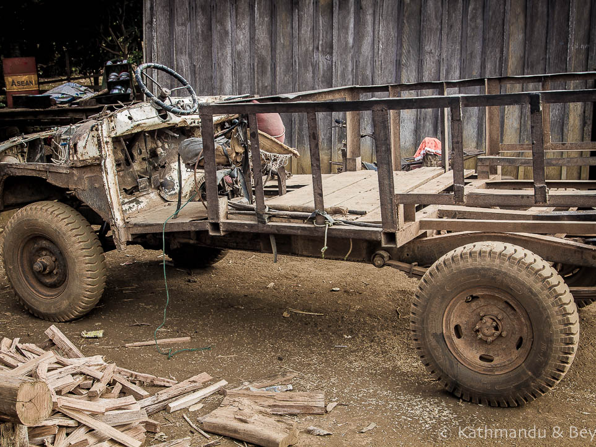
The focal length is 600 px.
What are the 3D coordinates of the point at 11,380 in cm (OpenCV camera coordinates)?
(-142, 78, 296)

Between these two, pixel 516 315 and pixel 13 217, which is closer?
pixel 516 315

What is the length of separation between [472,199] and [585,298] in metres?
1.05

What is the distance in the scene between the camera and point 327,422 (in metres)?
3.61

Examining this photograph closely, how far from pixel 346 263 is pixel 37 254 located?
11.1ft

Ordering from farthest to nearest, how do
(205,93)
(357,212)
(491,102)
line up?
(205,93)
(357,212)
(491,102)

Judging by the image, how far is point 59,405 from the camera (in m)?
3.51

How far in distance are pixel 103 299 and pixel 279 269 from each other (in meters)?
1.98

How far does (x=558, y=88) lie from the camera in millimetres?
7330

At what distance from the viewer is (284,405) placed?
3746 millimetres

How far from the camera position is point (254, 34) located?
882cm

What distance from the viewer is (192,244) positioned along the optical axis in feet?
16.5

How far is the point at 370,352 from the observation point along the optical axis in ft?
15.1

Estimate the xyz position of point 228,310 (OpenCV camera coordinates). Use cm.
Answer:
(-66, 82, 564)

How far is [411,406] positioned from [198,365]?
1.63 m

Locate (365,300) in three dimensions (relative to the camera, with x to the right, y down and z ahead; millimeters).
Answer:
(659, 750, 5771)

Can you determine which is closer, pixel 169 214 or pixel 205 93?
pixel 169 214

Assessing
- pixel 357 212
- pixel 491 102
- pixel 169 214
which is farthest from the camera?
pixel 169 214

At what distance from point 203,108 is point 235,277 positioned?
281 centimetres

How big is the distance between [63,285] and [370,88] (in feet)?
10.9

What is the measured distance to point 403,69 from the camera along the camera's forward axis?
810 centimetres

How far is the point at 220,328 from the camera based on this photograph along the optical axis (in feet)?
17.0

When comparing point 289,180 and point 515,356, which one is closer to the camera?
point 515,356
